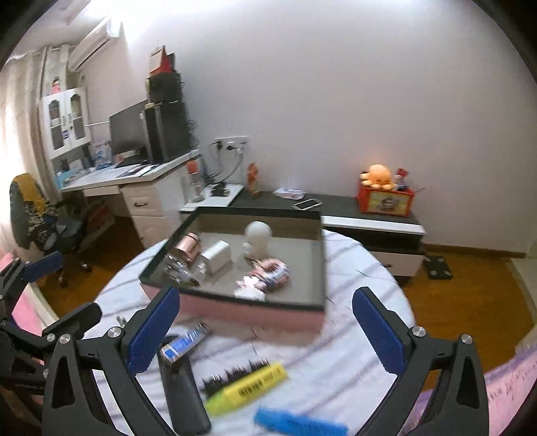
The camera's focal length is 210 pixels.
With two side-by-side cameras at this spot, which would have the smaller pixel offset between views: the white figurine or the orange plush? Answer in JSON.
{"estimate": "the orange plush"}
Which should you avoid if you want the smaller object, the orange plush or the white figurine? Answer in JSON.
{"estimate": "the orange plush"}
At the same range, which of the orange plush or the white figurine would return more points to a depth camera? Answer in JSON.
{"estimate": "the orange plush"}
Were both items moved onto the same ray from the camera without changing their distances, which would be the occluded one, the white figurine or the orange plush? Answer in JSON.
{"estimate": "the orange plush"}
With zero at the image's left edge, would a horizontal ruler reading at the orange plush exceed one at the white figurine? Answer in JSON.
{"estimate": "yes"}
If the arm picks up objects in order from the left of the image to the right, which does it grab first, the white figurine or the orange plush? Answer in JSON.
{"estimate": "the white figurine"}
